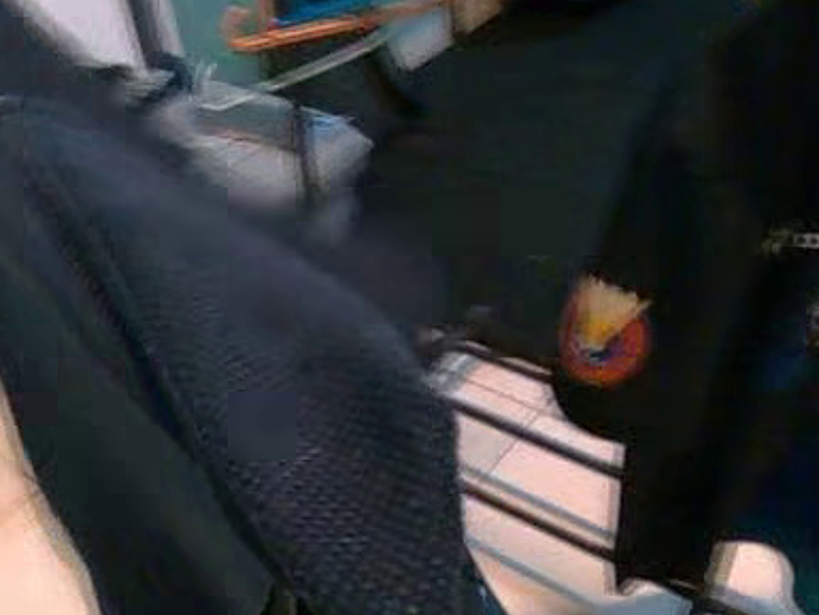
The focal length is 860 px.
Test: the badge near (605, 328) width greater than 14 cm? (yes/no)
=> No
I want to know how far the badge near (605, 328) is from the camera. Use centimetres. A rough figure will do.
=> 55 cm
